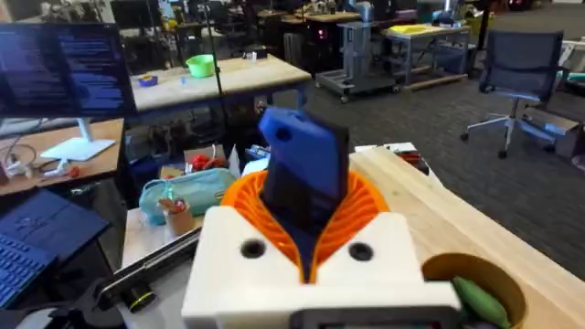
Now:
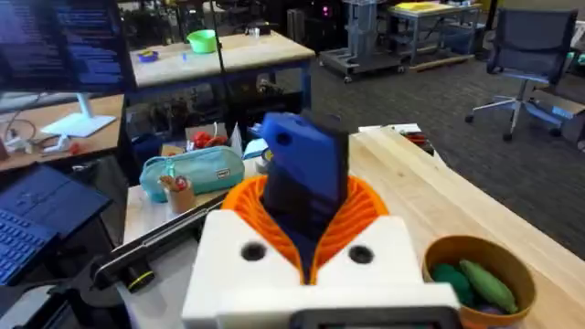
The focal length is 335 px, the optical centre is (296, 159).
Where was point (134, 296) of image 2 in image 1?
[135, 316]
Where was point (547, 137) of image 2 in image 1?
[541, 153]
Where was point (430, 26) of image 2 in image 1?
[422, 47]
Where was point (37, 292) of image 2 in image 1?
[39, 315]
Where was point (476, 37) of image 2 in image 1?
[468, 58]
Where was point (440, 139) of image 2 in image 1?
[435, 157]
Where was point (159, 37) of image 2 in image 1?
[159, 62]
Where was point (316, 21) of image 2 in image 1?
[312, 44]
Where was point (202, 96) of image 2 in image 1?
[200, 118]
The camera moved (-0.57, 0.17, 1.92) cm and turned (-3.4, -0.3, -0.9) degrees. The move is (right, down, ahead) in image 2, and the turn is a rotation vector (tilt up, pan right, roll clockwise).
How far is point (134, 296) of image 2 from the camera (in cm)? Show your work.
In image 1: (135, 316)
Lens distortion: small
With the camera's turn undone = (135, 316) rotated by (3.4, 0.3, 0.9) degrees = (139, 290)
Parallax in y = 290 - 296 = -6 px, too small to triangulate
Depth by eye: about 23.9 cm
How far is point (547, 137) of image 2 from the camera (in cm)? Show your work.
In image 1: (541, 153)
Lens distortion: small
With the camera's turn undone = (541, 153) rotated by (3.4, 0.3, 0.9) degrees = (545, 137)
Parallax in x = 545 - 547 = -2 px, too small to triangulate
Depth by eye: about 259.5 cm
